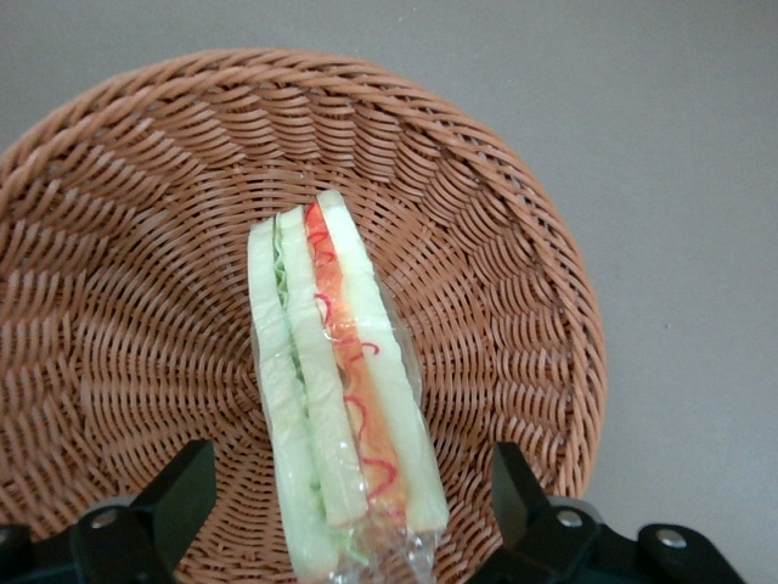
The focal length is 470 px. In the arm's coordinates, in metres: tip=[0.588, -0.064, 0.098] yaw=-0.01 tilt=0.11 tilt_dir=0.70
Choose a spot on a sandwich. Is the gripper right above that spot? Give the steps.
Sandwich: at (342, 402)
Where the gripper would land: (357, 449)
Offset right in the image ≈ -0.005 m
Offset up in the image ≈ 0.021 m
Image right, in the arm's axes = (cos(yaw), sin(yaw)) = (cos(-0.01), sin(-0.01)) = (1.000, -0.010)
Image up, in the arm's axes = (-sin(yaw), cos(yaw)) = (0.010, 1.000)
Move = offset right × image right + offset up × image up = -0.005 × (1.000, -0.010) + 0.021 × (0.010, 1.000) = (-0.005, 0.021) m
Goal = tip + move = (0.588, -0.064) + (-0.005, 0.021) = (0.583, -0.043) m
Length of the move = √((-0.005)² + 0.021²) = 0.022 m
Lined up (within 0.02 m)? 0.022 ≥ 0.02, so no
